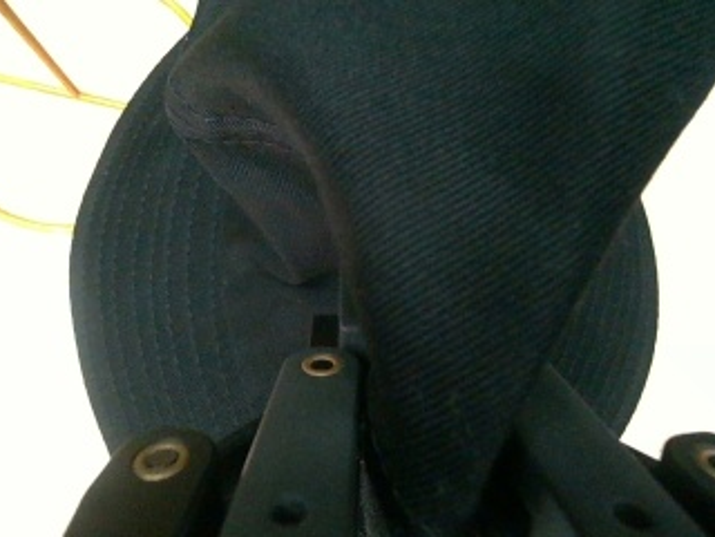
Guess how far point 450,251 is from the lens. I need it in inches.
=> Roughly 2.8 in from the viewpoint.
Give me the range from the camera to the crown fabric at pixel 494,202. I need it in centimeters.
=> It's 7.0 cm away.
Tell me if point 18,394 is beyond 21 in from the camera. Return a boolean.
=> false
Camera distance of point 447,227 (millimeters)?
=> 71 mm, roughly.
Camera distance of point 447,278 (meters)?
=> Roughly 0.070 m.
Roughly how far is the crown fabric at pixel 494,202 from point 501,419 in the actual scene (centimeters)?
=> My estimate is 3.0 cm.
